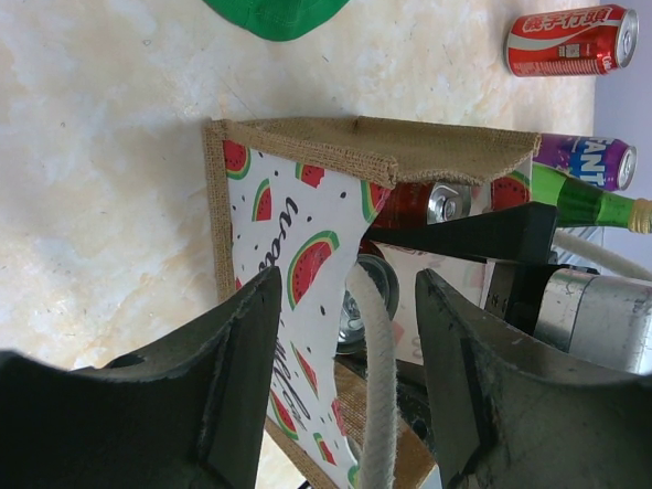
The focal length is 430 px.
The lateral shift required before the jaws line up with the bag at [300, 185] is 2.4 cm to the left.
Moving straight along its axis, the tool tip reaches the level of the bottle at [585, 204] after 17.4 cm.
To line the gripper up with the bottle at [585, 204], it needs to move 20.5 cm to the right.
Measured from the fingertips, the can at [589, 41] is 40.1 cm away.
